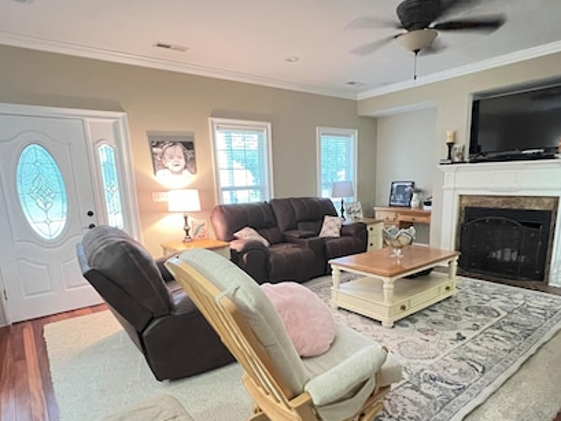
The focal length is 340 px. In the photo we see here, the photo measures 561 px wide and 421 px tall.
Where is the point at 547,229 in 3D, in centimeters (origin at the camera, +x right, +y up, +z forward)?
(315, -25, 386)

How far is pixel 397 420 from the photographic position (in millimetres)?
1668

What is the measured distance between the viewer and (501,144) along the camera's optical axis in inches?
172

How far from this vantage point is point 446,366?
83.9 inches

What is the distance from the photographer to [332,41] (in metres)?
3.72

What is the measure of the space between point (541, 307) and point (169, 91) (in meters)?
4.65

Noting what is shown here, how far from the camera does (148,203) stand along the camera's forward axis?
166 inches

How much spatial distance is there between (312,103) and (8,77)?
12.4 feet

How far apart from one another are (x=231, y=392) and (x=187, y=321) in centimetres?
54

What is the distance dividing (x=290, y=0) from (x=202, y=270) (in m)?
2.44

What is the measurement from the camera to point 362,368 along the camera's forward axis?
1.26 m

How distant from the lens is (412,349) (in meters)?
2.38

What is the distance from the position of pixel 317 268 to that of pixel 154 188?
2.24 meters

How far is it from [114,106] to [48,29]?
83 cm

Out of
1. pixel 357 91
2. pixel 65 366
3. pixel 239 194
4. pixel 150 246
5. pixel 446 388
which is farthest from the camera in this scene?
pixel 357 91

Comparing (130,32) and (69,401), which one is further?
(130,32)

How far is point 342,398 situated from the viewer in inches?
50.5

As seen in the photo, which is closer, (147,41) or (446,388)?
(446,388)

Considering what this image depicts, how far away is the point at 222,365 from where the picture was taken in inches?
92.5

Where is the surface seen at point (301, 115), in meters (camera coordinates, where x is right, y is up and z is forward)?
(0.34, 1.41, 5.54)

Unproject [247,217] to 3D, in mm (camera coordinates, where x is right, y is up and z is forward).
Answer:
(-428, -133, 4549)

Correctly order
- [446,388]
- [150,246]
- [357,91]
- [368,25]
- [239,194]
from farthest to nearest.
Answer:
[357,91] > [239,194] > [150,246] > [368,25] > [446,388]

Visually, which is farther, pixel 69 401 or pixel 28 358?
pixel 28 358
